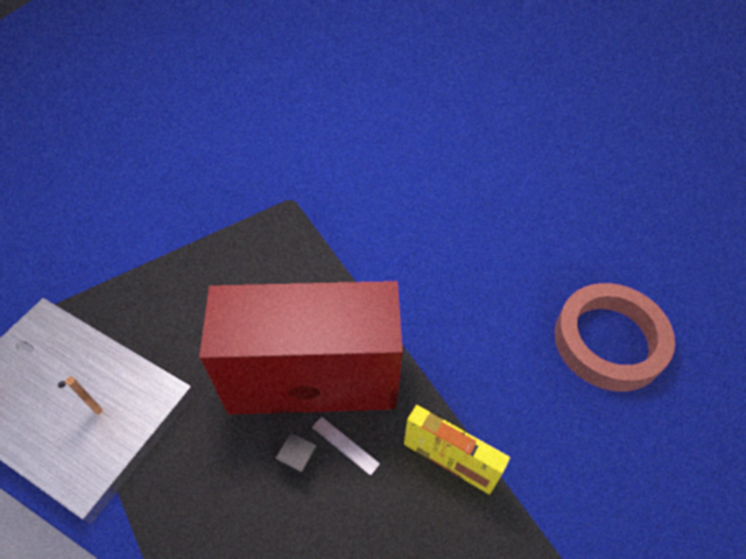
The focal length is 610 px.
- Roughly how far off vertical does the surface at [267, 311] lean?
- 90 degrees
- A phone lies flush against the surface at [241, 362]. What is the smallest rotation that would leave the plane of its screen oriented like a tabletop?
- 89 degrees
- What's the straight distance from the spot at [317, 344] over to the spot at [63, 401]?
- 25 cm
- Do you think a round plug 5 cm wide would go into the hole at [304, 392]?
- no
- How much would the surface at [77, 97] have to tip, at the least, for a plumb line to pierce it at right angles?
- 0 degrees
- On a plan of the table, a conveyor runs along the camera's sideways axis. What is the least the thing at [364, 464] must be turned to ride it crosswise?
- 51 degrees
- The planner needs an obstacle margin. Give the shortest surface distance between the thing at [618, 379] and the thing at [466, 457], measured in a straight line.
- 13 cm
